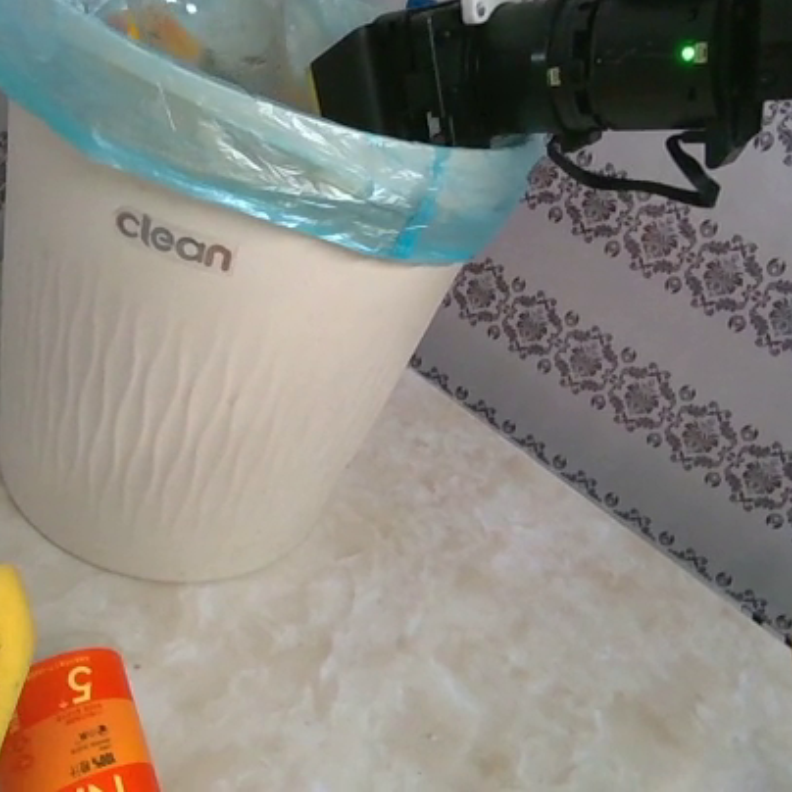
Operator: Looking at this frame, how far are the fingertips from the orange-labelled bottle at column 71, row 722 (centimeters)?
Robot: 28.3
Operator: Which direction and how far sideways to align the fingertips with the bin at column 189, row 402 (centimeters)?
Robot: 10.5 to the left
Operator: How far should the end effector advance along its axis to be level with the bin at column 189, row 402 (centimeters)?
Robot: 23.9
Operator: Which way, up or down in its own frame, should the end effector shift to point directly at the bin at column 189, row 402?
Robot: down
